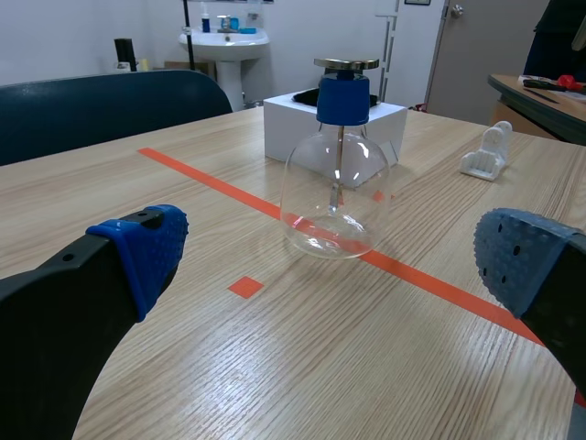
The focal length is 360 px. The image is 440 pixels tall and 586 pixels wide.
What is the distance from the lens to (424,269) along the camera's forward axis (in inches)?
11.84

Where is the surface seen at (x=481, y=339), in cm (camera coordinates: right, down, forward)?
(12.3, 7.5, 23.8)

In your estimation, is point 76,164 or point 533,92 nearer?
point 76,164

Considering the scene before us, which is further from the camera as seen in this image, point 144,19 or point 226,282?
point 144,19

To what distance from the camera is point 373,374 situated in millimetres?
211

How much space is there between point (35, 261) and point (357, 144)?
271mm

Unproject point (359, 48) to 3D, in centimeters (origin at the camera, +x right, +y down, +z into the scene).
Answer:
(42.4, -119.6, 240.3)

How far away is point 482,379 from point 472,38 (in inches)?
103.37

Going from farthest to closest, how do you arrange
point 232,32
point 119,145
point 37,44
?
1. point 232,32
2. point 37,44
3. point 119,145

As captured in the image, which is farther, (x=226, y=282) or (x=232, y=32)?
(x=232, y=32)

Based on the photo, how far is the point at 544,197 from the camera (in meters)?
0.437

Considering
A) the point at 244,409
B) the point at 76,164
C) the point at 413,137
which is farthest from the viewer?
the point at 413,137

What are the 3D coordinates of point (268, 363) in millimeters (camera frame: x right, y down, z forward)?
(-16, 82, 215)

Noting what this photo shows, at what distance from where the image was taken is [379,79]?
2.427 metres

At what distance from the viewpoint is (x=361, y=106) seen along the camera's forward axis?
26.5 centimetres

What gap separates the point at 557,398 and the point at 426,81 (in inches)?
101.31

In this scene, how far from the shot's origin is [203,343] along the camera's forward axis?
8.88 inches

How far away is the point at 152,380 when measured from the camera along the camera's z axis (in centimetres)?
20.1

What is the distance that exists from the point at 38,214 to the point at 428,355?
367 mm

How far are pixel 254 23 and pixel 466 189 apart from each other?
7.914 feet

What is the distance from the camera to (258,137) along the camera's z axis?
0.579 meters

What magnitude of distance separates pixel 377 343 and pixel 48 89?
22.61 inches

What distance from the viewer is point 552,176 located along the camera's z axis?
1.635ft
